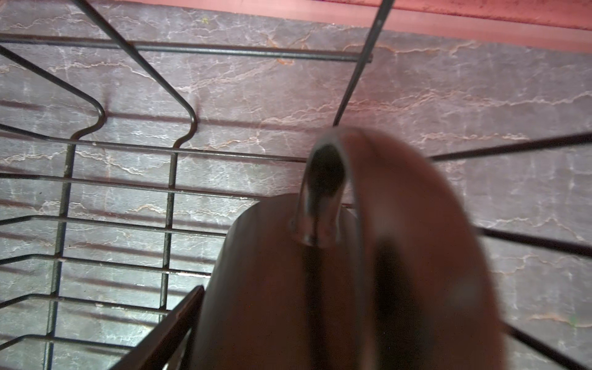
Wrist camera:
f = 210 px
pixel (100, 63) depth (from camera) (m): 0.162
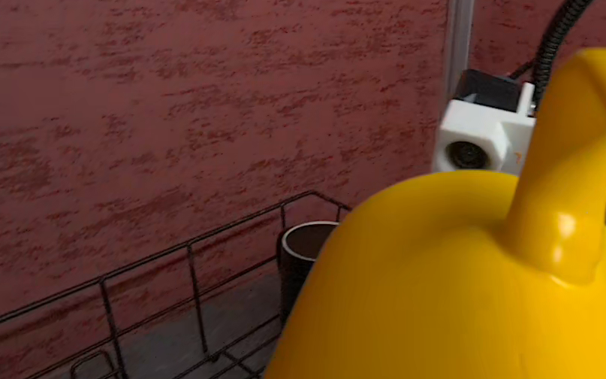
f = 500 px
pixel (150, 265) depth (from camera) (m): 0.648
